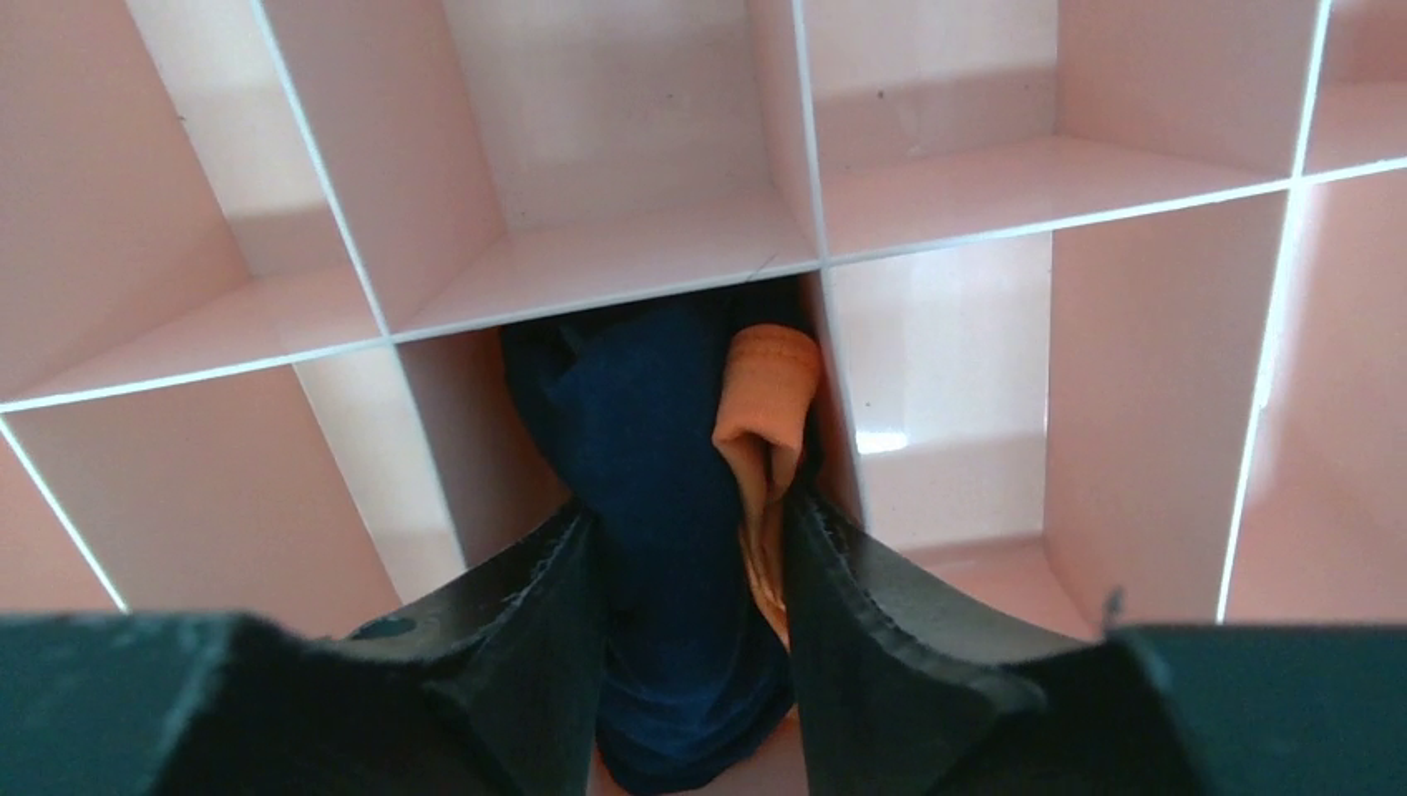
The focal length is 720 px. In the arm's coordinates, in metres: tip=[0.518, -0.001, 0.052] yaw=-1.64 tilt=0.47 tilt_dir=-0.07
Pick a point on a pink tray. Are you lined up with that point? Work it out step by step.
Pink tray: at (581, 266)
Where the gripper would land: (697, 490)
Gap right in the picture: about -0.019 m
Gap up in the picture: about 0.051 m
Picture right, in the arm's axes = (cos(yaw), sin(yaw)) = (cos(-1.64), sin(-1.64)) = (-0.069, -0.998)
Picture up, in the arm's axes = (-sin(yaw), cos(yaw)) = (0.998, -0.069)
Move = gap right * picture right + gap up * picture up = -0.019 * (-0.069, -0.998) + 0.051 * (0.998, -0.069) = (0.052, 0.015) m
Target = tip + move = (0.518, -0.001) + (0.052, 0.015) = (0.570, 0.014) m
Distance to move = sqrt(0.052^2 + 0.015^2) = 0.054 m
Lined up (within 0.02 m)? 0.054 >= 0.02, so no
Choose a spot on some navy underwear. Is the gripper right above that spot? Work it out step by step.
Navy underwear: at (651, 435)
Where the gripper would land: (697, 490)
Gap right in the picture: about -0.007 m
Gap up in the picture: about 0.030 m
Picture right, in the arm's axes = (cos(yaw), sin(yaw)) = (cos(-1.64), sin(-1.64)) = (-0.069, -0.998)
Picture up, in the arm's axes = (-sin(yaw), cos(yaw)) = (0.998, -0.069)
Move = gap right * picture right + gap up * picture up = -0.007 * (-0.069, -0.998) + 0.030 * (0.998, -0.069) = (0.030, 0.005) m
Target = tip + move = (0.518, -0.001) + (0.030, 0.005) = (0.548, 0.004) m
Distance to move = sqrt(0.030^2 + 0.005^2) = 0.030 m
Lined up (within 0.02 m)? 0.030 >= 0.02, so no
